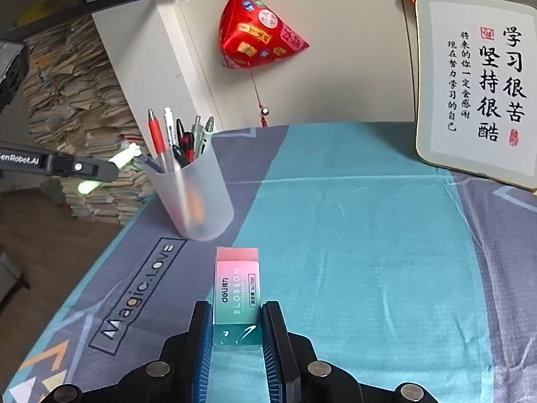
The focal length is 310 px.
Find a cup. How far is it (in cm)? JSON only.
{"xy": [195, 197], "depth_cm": 31.6}
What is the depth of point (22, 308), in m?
1.192
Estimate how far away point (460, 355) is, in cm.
16.4
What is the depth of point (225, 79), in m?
0.730
